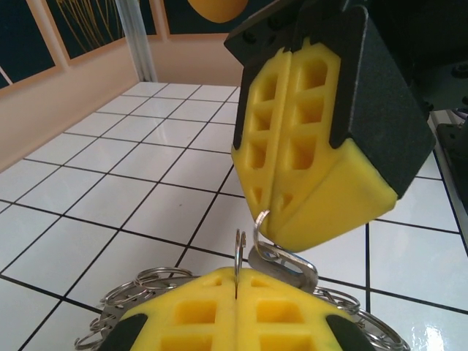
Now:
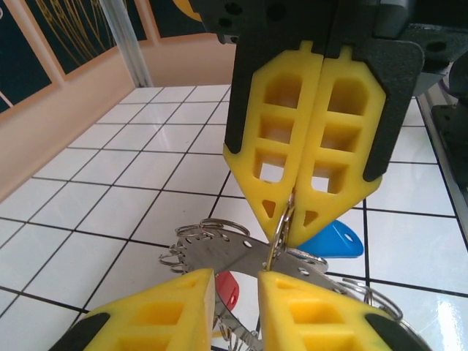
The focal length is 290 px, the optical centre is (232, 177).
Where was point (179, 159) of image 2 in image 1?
[179, 153]
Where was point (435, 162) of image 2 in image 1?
[439, 178]
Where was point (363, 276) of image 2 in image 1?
[364, 285]
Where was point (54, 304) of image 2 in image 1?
[33, 289]
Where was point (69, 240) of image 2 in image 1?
[56, 225]
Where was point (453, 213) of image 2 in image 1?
[456, 230]
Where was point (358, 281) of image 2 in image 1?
[357, 289]
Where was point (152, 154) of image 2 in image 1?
[151, 146]
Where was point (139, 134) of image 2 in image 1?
[139, 126]
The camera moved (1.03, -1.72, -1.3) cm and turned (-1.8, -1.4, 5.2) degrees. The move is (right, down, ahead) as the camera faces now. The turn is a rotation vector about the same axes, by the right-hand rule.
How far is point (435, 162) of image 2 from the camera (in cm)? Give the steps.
Match in image 1: (439, 178)
Lens distortion: small
Corrected for the turn = (439, 178) rotated by (1.8, 1.4, -5.2) degrees = (449, 149)
Shift in x = 449 - 435 = 14 px
Pixels from centre = 449 - 232 = 217 px
Depth = (focal length * move right - pixels from centre * move ahead) / shift = (290 * 1.03 - 217 * (-1.3)) / 14 = (298.7 - (-282.1)) / 14 = 580.8 / 14 = 41.5 cm
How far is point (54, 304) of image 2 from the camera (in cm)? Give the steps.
Match in image 1: (33, 289)
Lens distortion: small
Corrected for the turn = (33, 289) rotated by (1.8, 1.4, -5.2) degrees = (56, 294)
Shift in y = 294 - 304 = -10 px
Pixels from centre = 294 - 177 = 117 px
Depth = (focal length * move down - pixels from centre * move ahead) / shift = (290 * (-1.72) - 117 * (-1.3)) / (-10) = (-498.8 - (-152.1)) / (-10) = -346.7 / (-10) = 34.7 cm
